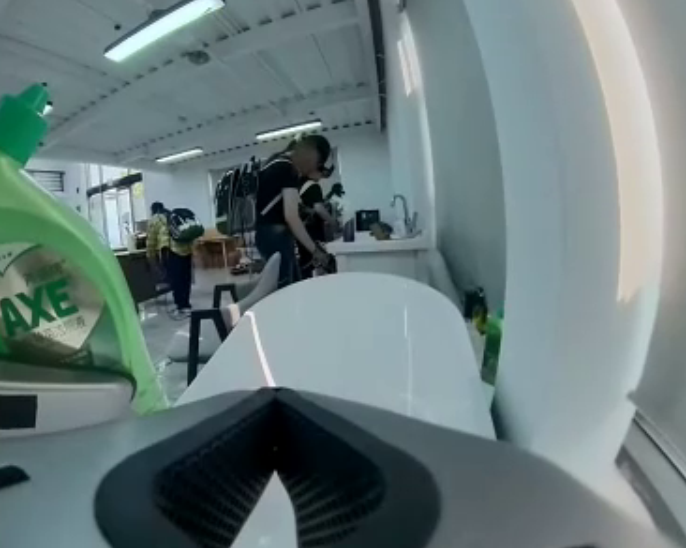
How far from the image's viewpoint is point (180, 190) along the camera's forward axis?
11.727ft

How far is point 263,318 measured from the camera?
93.4 cm

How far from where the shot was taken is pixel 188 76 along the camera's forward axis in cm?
231.0

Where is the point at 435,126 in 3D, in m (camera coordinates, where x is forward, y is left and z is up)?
(1.682, -0.619, 0.909)

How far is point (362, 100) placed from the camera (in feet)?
12.494

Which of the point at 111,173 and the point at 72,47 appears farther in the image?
the point at 111,173

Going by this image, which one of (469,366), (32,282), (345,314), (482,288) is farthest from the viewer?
(482,288)

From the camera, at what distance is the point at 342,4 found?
1.951m

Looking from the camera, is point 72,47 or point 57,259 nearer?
point 57,259

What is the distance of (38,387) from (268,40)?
306.6cm

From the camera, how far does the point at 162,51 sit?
1.987m

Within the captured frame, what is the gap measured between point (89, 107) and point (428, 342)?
4523 mm

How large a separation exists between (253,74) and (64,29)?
217.6cm

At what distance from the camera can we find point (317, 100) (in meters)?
3.782

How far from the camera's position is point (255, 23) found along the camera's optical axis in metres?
2.006

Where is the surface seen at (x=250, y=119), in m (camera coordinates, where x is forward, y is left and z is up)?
(3.611, 1.273, 2.267)

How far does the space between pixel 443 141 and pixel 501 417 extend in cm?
149.3

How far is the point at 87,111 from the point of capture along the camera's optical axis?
241.3 centimetres

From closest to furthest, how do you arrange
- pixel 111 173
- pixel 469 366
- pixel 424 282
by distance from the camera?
pixel 469 366 < pixel 424 282 < pixel 111 173

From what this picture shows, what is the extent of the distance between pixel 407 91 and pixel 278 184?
1297 mm

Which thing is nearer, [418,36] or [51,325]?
[51,325]

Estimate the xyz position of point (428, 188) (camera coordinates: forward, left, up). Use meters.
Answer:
(2.008, -0.625, 0.598)

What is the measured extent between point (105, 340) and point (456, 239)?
1.612m
